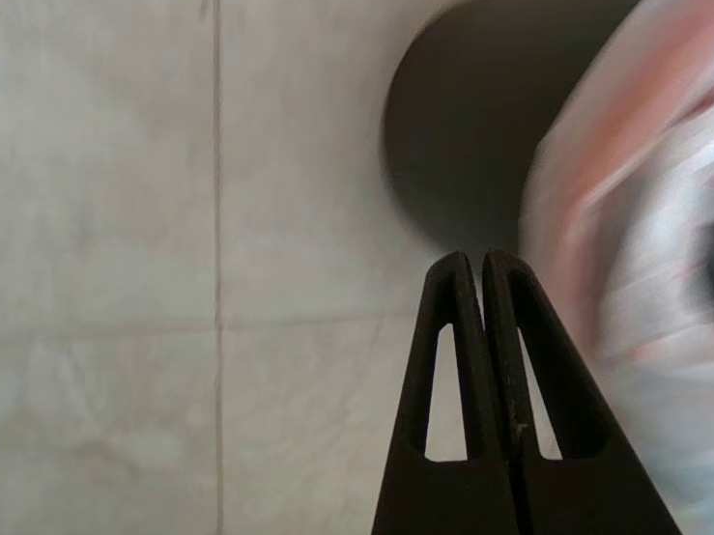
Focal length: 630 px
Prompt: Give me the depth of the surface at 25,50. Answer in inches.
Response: 14.2 in

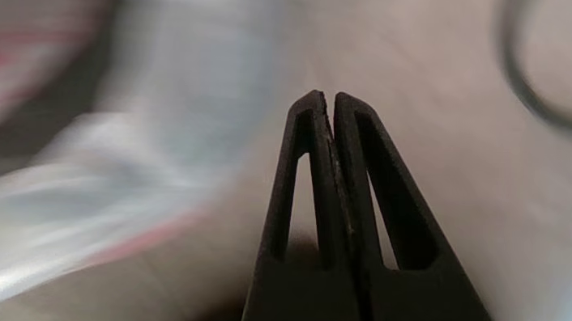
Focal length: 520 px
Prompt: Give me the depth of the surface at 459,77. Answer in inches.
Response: 20.1 in

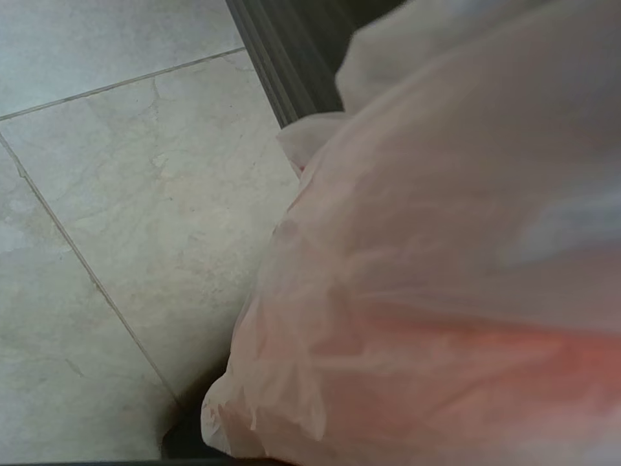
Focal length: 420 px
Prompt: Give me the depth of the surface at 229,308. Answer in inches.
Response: 20.7 in

